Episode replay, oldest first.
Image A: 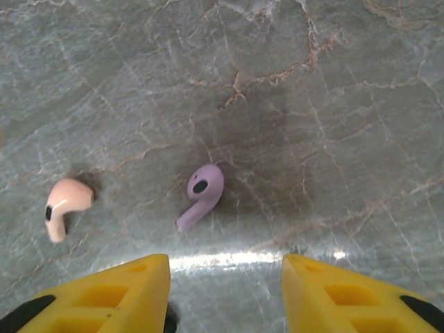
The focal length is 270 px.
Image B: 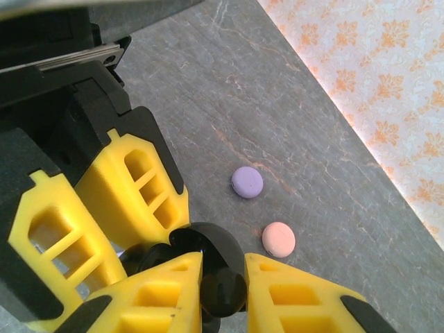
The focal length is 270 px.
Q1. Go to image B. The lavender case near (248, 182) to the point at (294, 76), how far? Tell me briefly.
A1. They're about 0.317 meters apart.

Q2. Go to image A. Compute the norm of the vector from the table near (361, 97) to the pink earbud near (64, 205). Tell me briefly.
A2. The distance is about 0.126 meters.

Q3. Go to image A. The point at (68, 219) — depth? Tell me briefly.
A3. About 0.124 meters.

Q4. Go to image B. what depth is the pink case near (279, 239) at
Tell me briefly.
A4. Approximately 0.379 meters.

